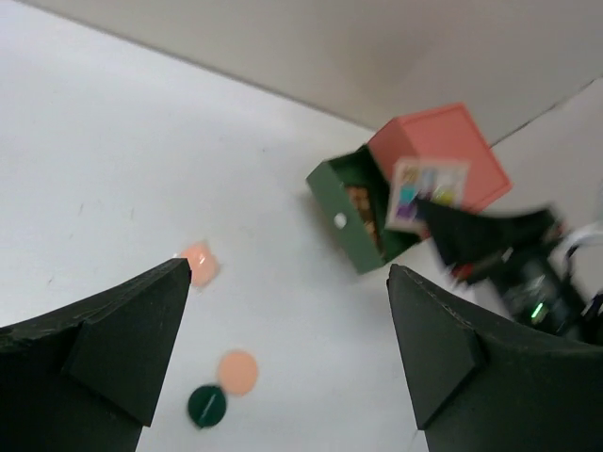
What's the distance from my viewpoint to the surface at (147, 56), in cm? Approximately 63.5cm
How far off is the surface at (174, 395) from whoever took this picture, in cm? Approximately 47.2cm
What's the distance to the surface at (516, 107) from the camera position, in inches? Approximately 31.5in
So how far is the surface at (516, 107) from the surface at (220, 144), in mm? Approximately 641mm
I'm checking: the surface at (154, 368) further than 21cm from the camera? No
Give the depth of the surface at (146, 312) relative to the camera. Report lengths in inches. Approximately 4.3in
